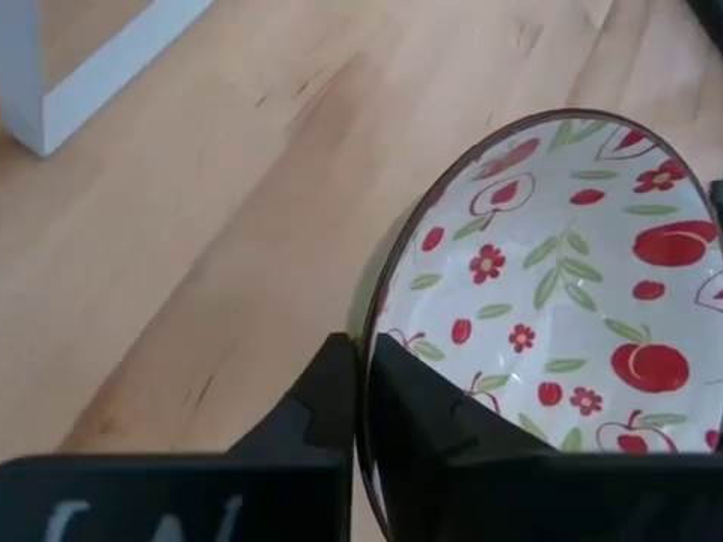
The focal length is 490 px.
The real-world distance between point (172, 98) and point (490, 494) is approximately 20 cm.
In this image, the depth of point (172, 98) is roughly 20 cm.
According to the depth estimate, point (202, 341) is 18 cm from the camera.
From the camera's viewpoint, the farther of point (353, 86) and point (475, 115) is point (475, 115).
